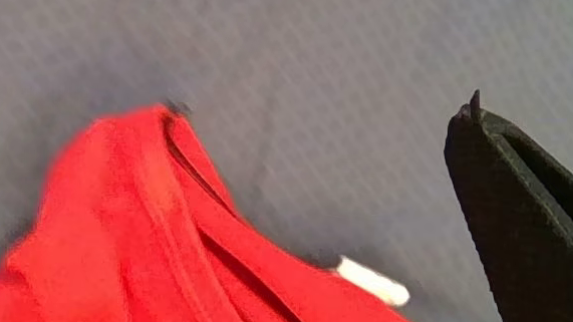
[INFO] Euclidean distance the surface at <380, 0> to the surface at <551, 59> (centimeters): 8.8
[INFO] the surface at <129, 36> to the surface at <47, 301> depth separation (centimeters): 3.4
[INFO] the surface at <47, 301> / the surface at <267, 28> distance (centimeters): 13.3
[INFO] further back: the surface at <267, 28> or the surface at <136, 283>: surface at <267, 28>
